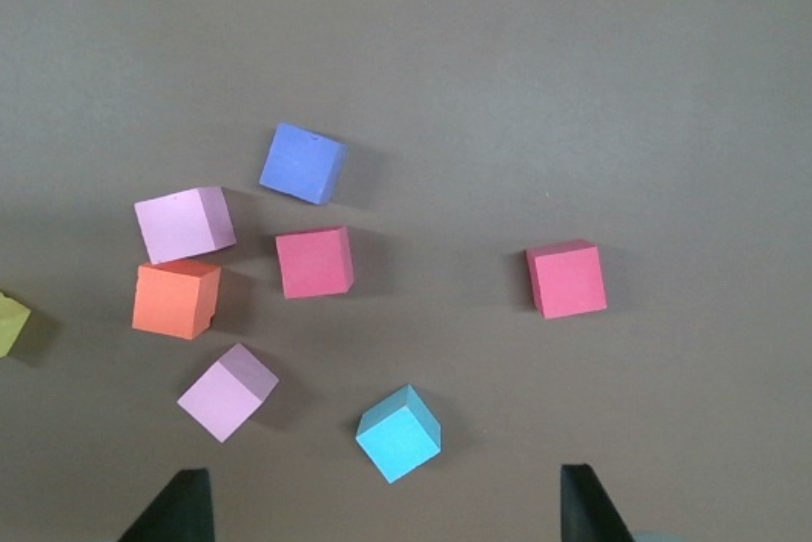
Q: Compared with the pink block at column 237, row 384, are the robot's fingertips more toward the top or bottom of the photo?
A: Bottom
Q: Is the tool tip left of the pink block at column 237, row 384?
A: Nope
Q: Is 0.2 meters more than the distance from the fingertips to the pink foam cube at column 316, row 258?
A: Nope
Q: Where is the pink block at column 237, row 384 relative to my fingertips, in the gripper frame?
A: Left 0.166 meters, down 0.107 meters, forward 0.392 meters
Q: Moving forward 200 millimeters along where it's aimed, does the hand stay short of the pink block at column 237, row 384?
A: Yep
